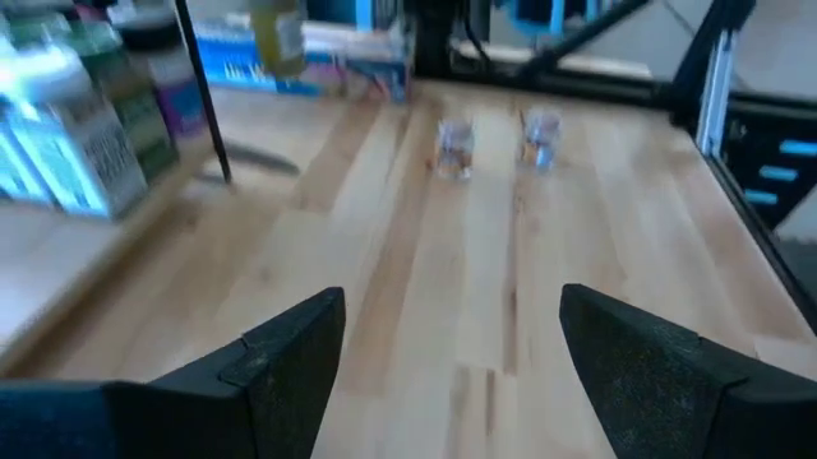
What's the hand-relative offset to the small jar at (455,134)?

1.3 in to the right, 0.3 in up and 12.7 in forward

